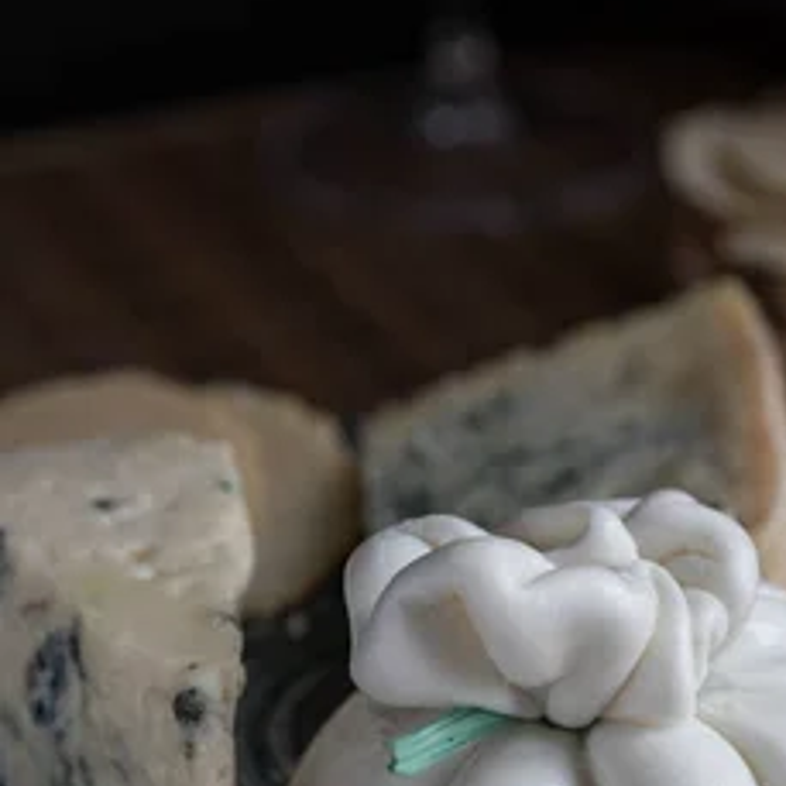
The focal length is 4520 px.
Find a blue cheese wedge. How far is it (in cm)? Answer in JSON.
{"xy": [612, 427], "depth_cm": 69.7}
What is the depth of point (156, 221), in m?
0.882
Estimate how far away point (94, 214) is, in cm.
88.6
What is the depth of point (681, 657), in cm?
58.5
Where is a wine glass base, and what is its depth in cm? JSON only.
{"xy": [458, 159], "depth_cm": 90.6}
